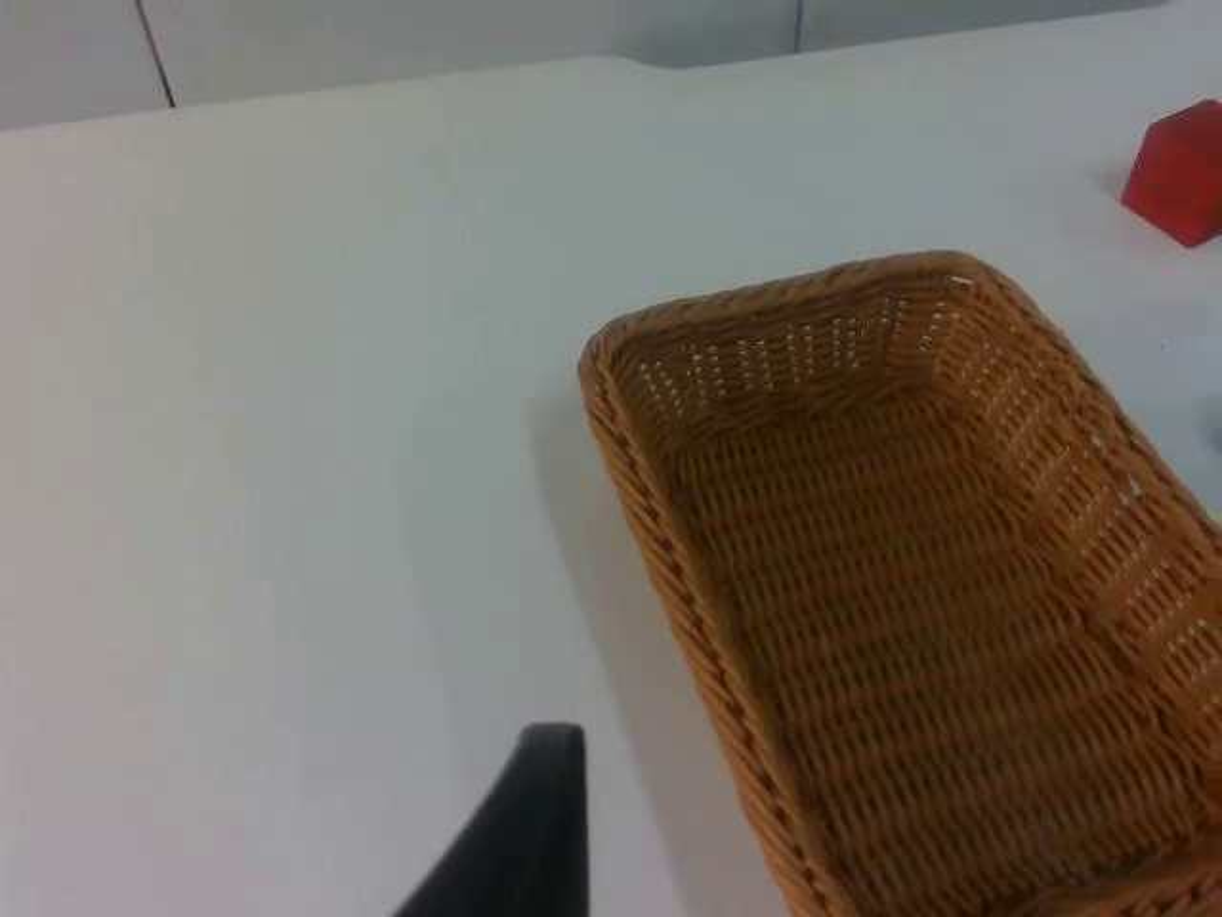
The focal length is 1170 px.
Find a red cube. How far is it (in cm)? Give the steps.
Position in the image: (1173, 190)
Endpoints: (1172, 115), (1172, 235)
Span in pixels = 235 - 115 = 120 px
Physical span ≈ 6.1 cm
Depth = focal length * physical span / span in pixels = 1170 * 6.1 / 120 = 59.5 cm
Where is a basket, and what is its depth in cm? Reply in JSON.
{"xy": [936, 577], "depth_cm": 47.5}
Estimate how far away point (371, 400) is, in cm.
55.0
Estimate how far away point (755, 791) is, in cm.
35.8
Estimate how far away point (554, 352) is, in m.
0.572
